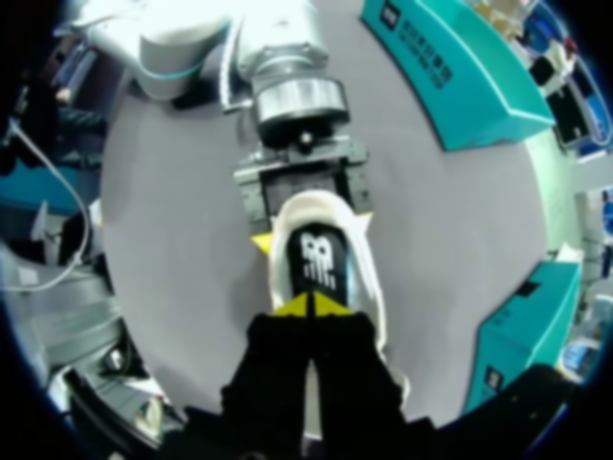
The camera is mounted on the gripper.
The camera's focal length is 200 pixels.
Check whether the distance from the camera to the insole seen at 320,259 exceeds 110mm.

Yes.

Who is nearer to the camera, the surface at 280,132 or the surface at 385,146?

surface at 280,132

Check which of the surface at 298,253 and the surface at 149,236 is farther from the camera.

surface at 149,236

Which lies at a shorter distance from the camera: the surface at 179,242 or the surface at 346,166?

surface at 346,166

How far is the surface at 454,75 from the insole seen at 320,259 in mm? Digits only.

293

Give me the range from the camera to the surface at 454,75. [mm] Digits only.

164

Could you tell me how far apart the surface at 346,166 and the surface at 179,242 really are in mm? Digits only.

234

